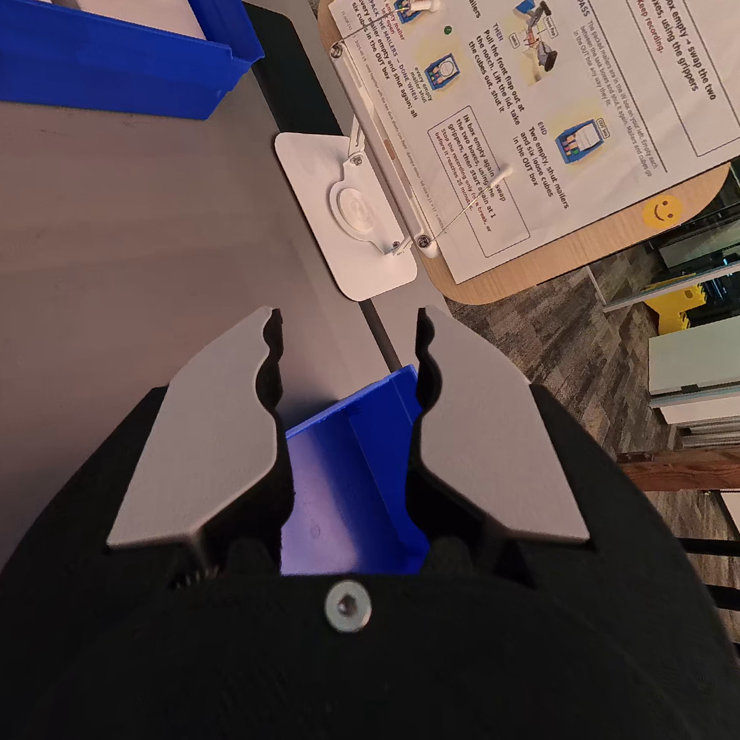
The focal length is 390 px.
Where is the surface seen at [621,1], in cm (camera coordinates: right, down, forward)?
(18.4, -27.0, 27.0)

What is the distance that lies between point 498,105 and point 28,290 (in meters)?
0.389

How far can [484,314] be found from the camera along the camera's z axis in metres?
2.131

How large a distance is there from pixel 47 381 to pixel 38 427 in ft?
0.101

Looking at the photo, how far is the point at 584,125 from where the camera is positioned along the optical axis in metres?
0.300

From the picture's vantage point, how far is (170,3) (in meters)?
0.318

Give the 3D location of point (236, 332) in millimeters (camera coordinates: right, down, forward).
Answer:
(-38, -11, 110)

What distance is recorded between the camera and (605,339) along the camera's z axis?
132.54 inches

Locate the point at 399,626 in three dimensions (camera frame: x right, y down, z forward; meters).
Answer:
(0.004, 0.031, 0.052)

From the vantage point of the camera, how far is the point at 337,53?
32.9cm

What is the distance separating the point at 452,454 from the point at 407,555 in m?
0.400

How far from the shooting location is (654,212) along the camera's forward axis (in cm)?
30.5

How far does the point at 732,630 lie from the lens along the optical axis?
11.271 ft

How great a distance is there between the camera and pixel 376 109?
1.118ft

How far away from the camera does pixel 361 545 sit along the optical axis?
401 mm

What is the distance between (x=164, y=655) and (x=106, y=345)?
30.0 centimetres

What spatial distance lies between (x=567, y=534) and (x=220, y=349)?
0.283 ft
